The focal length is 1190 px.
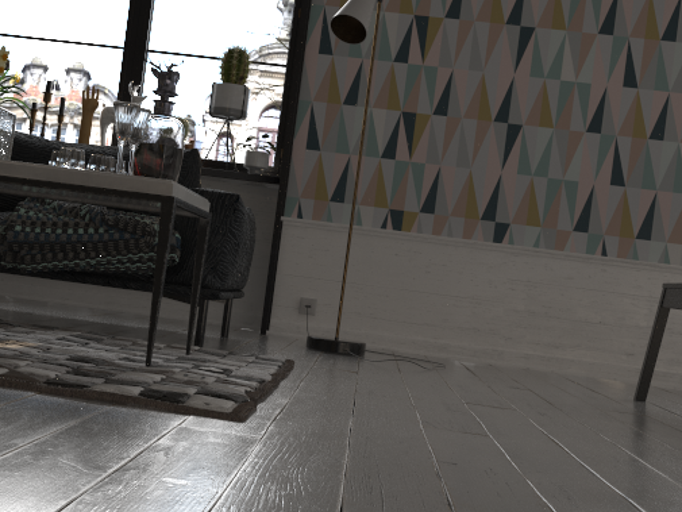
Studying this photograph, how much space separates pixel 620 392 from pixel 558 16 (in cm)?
200

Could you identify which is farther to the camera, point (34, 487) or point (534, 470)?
point (534, 470)

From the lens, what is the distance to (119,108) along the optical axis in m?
3.38

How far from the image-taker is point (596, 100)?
6004mm

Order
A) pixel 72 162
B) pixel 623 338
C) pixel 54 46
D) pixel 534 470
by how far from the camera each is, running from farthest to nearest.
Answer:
pixel 54 46
pixel 623 338
pixel 72 162
pixel 534 470

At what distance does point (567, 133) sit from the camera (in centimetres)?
600

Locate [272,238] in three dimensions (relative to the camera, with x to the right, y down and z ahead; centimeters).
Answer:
(-37, -9, 630)

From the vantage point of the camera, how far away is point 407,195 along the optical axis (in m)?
6.01

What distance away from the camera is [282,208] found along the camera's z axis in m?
6.00

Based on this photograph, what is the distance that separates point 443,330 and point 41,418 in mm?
4087

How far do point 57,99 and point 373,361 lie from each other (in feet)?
112

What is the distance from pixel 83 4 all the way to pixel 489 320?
33.6 metres

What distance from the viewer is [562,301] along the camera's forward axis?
5977 millimetres

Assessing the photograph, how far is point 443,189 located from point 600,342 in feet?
3.50

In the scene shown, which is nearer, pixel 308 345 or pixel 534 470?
pixel 534 470

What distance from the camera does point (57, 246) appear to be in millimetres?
4269

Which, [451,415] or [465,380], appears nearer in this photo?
[451,415]

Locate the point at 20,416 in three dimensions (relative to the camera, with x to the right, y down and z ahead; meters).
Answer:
(-0.55, 0.28, 2.02)

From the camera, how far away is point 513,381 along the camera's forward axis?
4.83 m

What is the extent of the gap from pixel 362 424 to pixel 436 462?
1.51 feet

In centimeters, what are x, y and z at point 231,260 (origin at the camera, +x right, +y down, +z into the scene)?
(-41, 2, 445)

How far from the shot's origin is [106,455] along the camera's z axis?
1.74m

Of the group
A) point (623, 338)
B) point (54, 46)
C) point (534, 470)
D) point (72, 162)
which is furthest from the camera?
point (54, 46)
